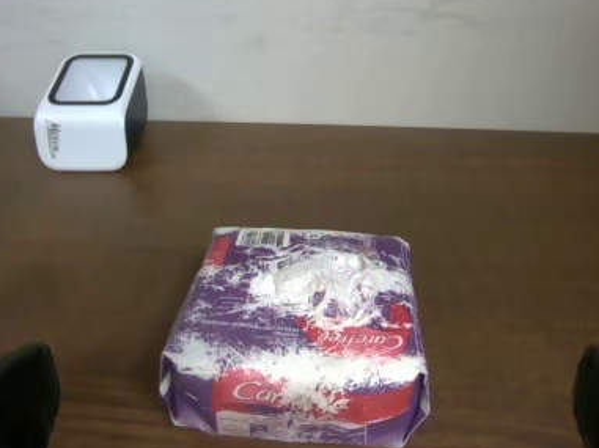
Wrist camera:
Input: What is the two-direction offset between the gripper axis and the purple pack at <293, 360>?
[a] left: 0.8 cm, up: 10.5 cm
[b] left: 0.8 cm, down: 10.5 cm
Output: b
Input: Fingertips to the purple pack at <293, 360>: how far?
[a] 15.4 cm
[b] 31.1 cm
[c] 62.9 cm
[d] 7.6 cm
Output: a
